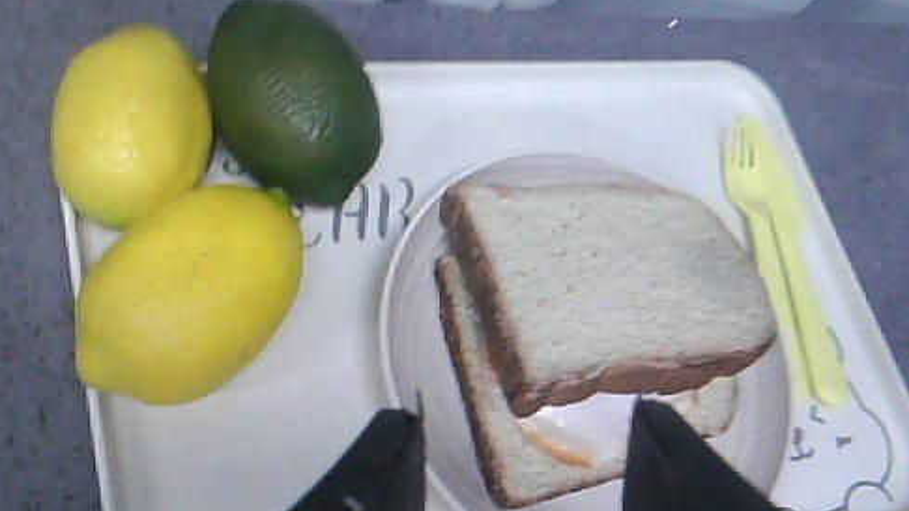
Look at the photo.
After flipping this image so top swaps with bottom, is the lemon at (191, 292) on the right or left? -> left
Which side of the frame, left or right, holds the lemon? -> left
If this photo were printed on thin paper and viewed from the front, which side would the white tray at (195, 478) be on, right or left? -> left
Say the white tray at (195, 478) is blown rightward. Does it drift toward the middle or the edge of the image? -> the middle
